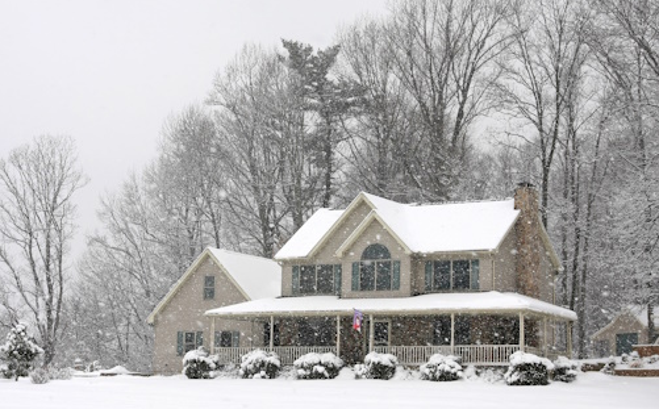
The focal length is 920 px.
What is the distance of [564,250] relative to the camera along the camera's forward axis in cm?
4399

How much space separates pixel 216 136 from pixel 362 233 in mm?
16863

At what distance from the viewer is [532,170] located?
48143mm

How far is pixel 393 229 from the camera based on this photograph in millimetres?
34754

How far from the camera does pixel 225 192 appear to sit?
49210 millimetres

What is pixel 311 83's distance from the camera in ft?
159

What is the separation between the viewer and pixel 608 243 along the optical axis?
46079 millimetres

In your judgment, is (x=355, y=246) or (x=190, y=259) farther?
(x=190, y=259)

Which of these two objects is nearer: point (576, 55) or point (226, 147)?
point (576, 55)

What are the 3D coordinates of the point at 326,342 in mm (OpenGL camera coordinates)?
(-107, -5603, -37673)

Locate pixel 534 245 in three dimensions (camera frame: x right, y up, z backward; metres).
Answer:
(8.03, -1.59, -36.25)

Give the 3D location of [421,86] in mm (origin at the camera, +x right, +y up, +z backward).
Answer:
(4652, 5981, -46598)

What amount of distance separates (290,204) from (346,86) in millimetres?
6810

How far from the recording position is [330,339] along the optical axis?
37.7 metres

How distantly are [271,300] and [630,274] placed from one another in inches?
605

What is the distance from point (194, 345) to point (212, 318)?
379 centimetres

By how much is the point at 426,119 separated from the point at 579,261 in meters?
10.3

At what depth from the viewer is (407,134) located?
48246 millimetres

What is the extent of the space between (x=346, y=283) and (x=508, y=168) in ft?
62.1

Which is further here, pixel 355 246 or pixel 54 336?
pixel 54 336

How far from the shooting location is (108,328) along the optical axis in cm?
5382
